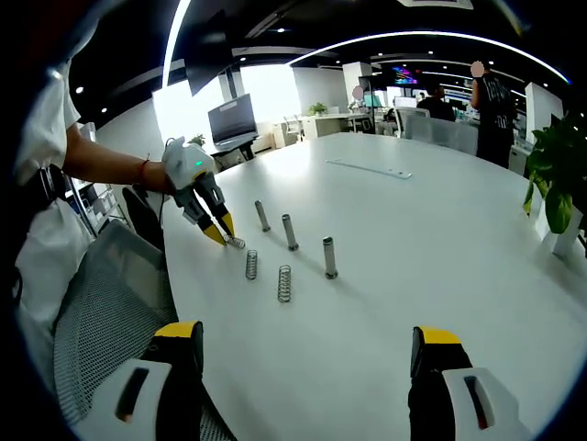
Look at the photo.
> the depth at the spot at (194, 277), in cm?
28.6 centimeters or so.
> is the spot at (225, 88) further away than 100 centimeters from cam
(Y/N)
Y
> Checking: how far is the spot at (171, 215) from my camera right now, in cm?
The depth is 53.8 centimeters.
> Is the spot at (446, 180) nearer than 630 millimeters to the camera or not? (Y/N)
Y
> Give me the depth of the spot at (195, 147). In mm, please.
Its depth is about 251 millimeters.
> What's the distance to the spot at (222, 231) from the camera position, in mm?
About 386 millimeters.
